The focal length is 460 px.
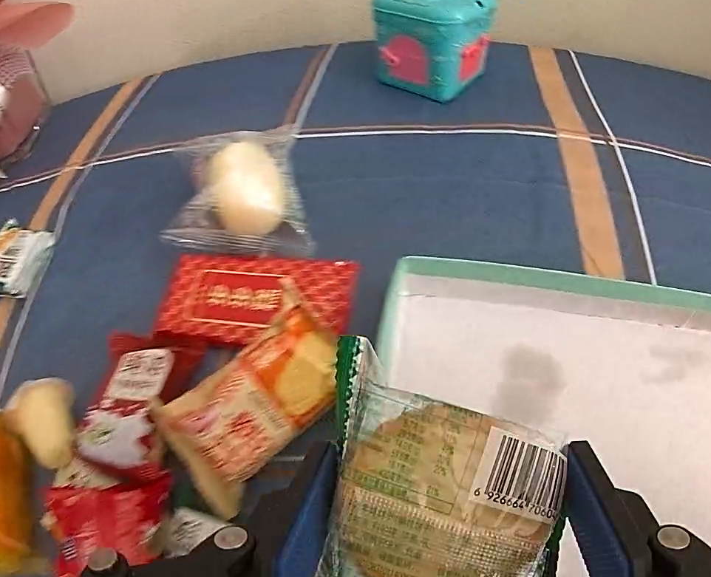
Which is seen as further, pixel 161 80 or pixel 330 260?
pixel 161 80

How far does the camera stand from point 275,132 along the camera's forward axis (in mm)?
330

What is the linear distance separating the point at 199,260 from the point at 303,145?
0.376ft

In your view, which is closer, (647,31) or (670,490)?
(670,490)

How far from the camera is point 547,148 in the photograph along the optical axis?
29.1cm

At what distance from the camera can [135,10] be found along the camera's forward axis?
40.9 cm

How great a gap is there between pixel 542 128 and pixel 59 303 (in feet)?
1.219

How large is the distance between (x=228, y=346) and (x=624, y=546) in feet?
0.696

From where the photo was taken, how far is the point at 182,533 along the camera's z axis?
0.167 meters

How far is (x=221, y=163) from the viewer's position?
0.245m

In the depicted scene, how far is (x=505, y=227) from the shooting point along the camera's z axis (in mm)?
257

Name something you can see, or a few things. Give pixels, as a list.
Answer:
- clear-wrapped biscuit (442,514)

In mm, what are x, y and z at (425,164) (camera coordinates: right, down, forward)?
(44, -83, 293)

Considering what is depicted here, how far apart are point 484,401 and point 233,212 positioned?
0.541ft

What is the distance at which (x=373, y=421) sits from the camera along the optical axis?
0.099m

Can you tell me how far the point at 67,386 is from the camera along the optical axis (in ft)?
0.727

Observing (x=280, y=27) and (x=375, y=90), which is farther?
(x=280, y=27)

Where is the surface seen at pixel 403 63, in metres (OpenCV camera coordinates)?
(0.030, -0.176, 0.325)
